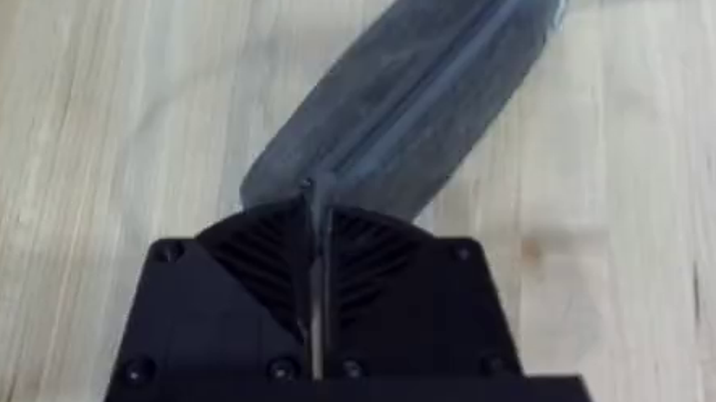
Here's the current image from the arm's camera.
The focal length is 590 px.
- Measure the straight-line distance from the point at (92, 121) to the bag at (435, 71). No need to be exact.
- about 190 millimetres
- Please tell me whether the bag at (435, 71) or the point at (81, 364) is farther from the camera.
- the point at (81, 364)
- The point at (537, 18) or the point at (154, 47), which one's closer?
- the point at (537, 18)
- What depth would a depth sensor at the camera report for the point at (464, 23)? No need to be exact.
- about 237 millimetres
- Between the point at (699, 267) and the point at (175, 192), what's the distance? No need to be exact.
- about 275 millimetres
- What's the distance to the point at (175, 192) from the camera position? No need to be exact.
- about 305 millimetres
